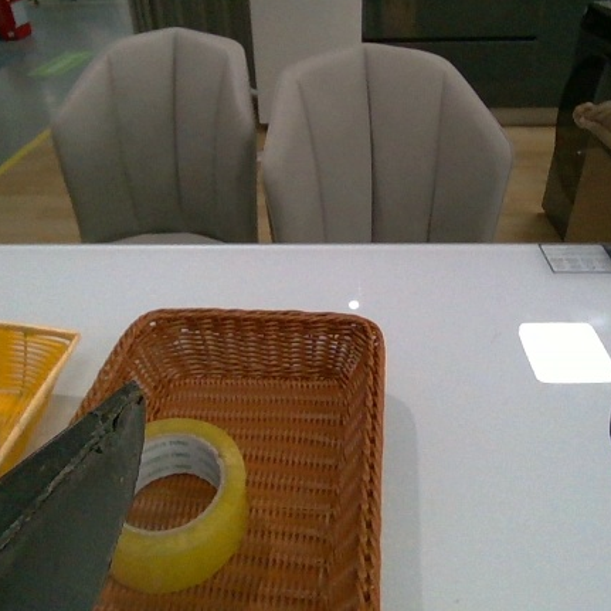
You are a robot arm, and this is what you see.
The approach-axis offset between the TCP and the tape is 14.7 cm.
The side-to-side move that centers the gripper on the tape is 11.2 cm left.
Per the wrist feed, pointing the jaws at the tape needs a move down.
